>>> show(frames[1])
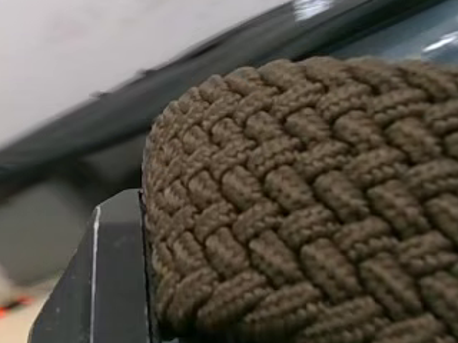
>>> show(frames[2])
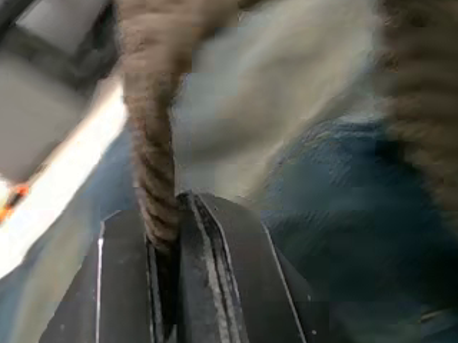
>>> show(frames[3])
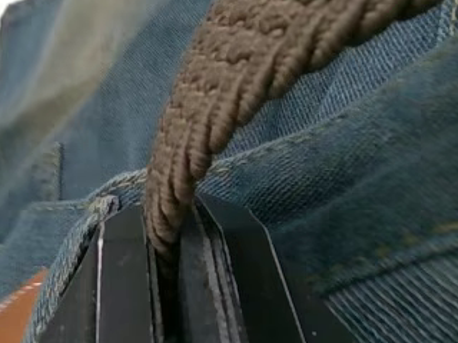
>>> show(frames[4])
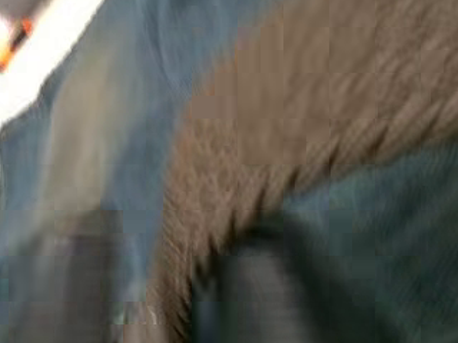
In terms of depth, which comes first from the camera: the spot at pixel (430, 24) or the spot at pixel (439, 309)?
The spot at pixel (430, 24).
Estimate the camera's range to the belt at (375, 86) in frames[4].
2.6 inches.
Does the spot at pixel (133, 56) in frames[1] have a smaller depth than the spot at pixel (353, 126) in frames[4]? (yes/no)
No.
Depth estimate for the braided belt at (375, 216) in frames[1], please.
2.5 inches.
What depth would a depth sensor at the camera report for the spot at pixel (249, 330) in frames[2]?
2.5 inches.
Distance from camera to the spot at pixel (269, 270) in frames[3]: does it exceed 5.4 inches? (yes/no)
No.
